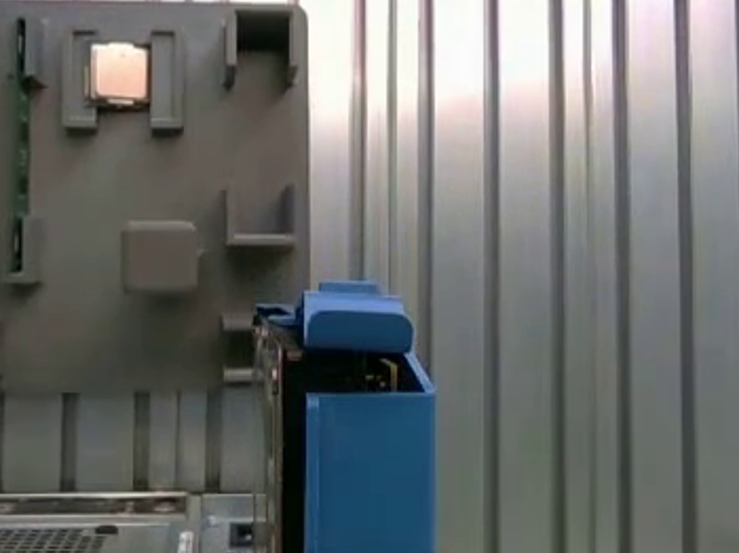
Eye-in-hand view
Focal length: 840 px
<question>Tell me: the surface at (685, 283) or the surface at (115, 353), which is nearer the camera?</question>
<answer>The surface at (115, 353).</answer>
<question>Tell me: the surface at (26, 541) or the surface at (277, 13), which is nearer the camera?</question>
<answer>The surface at (26, 541).</answer>
<question>Tell me: the surface at (330, 532) or the surface at (480, 323), which is nearer the camera?</question>
<answer>The surface at (330, 532).</answer>
<question>The surface at (685, 551) is how far from the camera? Round it.</question>
<answer>Around 51 cm.</answer>
<question>Q: distance between the surface at (685, 283) and the surface at (330, 532)? Round it.</question>
<answer>Around 43 cm.</answer>
